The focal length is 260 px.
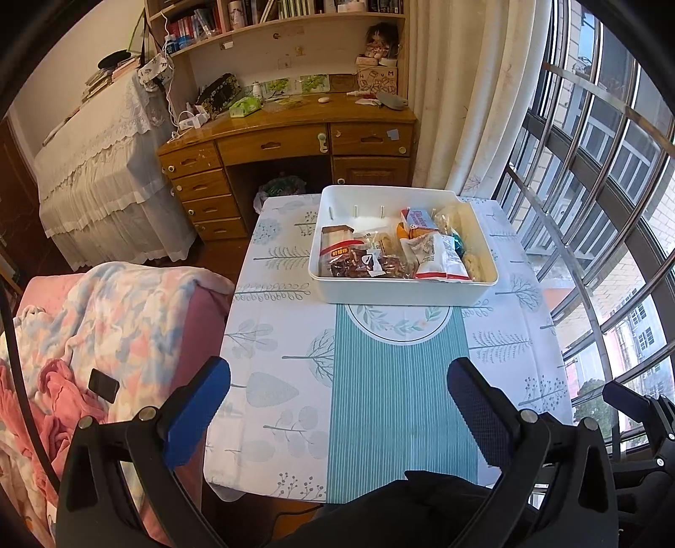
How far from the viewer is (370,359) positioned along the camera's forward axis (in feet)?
1.32

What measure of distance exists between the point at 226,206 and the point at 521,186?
4.241ft

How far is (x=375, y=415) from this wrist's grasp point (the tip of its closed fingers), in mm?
278

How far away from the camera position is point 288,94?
3.792ft

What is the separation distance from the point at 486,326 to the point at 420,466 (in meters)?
0.27

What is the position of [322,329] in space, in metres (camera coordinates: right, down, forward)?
(-0.023, 0.075, 0.438)

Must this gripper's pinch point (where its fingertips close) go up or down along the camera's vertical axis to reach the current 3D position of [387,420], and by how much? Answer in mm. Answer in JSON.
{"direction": "down", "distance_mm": 166}

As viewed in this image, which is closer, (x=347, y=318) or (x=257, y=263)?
(x=347, y=318)

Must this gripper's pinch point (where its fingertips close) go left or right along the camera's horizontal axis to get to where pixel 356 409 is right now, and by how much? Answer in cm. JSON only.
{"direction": "right", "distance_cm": 3.1}

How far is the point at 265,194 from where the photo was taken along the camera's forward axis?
4.527 feet

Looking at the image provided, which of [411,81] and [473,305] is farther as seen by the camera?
[411,81]

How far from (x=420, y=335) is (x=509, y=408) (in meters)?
0.36

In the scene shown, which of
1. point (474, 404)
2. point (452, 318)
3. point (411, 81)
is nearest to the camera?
point (474, 404)

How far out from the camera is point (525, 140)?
0.56 m

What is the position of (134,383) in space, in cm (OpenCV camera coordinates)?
(-52.0, 25.2, 48.7)

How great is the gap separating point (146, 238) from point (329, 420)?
1.51m

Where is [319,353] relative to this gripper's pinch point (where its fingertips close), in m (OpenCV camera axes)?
(-0.027, 0.076, 0.283)

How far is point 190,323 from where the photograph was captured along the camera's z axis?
619mm

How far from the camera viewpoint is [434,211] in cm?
54.5

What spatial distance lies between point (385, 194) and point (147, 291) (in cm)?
73.5

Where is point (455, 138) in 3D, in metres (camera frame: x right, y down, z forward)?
(0.286, -0.353, 0.502)

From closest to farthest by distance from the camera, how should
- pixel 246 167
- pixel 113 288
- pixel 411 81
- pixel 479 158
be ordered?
pixel 479 158, pixel 113 288, pixel 411 81, pixel 246 167

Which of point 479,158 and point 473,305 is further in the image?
point 479,158

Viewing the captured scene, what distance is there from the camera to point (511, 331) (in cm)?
40.6

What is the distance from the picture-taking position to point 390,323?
0.44 metres

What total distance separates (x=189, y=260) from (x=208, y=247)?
0.477 ft

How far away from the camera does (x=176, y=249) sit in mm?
1329
